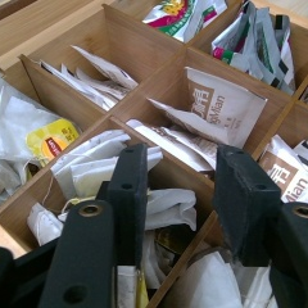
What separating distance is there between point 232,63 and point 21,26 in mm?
129

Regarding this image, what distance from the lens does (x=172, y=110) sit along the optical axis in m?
0.16

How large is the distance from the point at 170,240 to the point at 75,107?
0.09 meters

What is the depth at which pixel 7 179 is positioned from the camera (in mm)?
135

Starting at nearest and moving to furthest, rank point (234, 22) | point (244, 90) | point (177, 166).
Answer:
point (177, 166)
point (244, 90)
point (234, 22)

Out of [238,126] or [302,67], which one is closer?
[238,126]

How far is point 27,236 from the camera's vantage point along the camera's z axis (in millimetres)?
128

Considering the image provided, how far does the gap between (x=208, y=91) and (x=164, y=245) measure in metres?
0.09

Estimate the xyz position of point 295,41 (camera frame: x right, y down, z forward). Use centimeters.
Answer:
(9.9, -7.8, 19.1)

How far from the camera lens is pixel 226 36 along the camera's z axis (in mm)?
178

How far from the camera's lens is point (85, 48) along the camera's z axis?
0.20 meters

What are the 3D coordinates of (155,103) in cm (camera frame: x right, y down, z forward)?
(0.1, -2.9, 16.2)

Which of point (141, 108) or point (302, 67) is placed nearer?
point (141, 108)

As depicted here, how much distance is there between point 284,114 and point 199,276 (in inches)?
3.64

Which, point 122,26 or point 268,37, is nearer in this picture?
point 268,37

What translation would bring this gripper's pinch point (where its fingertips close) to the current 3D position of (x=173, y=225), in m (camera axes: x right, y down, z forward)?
(-0.003, 0.027, 0.019)

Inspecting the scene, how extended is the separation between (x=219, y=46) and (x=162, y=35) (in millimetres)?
37

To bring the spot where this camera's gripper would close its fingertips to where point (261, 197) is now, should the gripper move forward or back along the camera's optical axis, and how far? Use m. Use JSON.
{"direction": "back", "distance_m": 0.040}

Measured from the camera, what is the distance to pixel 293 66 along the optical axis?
0.19 metres

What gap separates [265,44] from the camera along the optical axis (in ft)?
0.54

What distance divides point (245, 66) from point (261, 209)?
11.4 cm

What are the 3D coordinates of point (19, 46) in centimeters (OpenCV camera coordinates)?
(-8.1, -6.5, 16.7)

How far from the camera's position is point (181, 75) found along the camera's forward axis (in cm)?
17.2

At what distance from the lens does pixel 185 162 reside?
0.430ft

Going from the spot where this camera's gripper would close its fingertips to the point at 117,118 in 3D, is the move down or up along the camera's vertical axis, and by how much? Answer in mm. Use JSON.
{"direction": "up", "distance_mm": 24}

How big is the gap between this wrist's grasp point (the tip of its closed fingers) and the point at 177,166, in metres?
0.02

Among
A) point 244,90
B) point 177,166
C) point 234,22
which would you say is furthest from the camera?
point 234,22
